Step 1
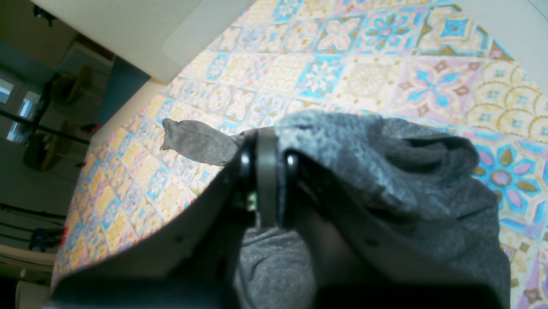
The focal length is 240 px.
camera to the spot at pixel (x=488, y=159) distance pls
~9.6 in.
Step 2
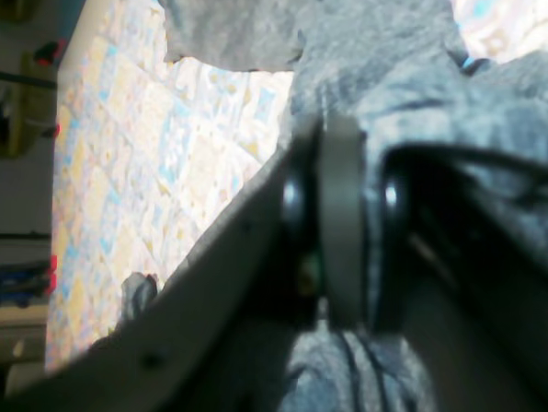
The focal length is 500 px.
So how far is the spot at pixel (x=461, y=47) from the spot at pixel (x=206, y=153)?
~12.6 in.
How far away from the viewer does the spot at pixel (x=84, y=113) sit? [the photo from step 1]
~119.6 in.
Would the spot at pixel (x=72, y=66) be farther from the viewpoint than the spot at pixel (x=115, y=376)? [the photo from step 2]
Yes.
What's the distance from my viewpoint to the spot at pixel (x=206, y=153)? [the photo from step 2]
~20.5 in.
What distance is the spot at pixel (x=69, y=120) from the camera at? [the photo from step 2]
~45.3 in.
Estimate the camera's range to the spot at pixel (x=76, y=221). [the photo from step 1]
~36.3 in.
